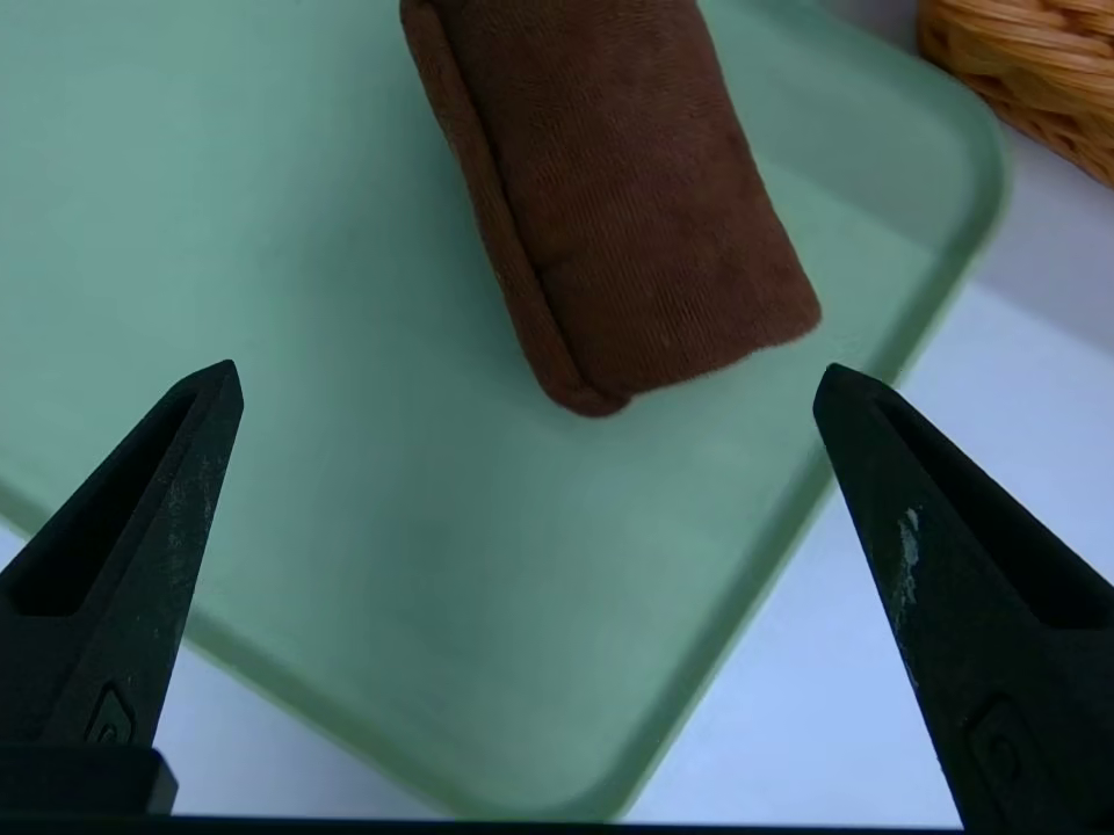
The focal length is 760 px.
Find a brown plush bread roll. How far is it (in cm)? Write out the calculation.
Position in the image: (612, 197)
Opposite edges: (477, 219), (736, 115)
Apparent span = sqrt((736 - 477)^2 + (219 - 115)^2) = 279 px
Real span: about 6.8 cm
Distance from the camera = focal length * real span / apparent span = 760 * 6.8 / 279 = 18.5 cm
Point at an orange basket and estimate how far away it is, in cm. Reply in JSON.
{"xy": [1082, 93], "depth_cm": 16.4}
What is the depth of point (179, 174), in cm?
25.0
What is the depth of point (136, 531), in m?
0.08
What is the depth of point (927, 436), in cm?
9.4
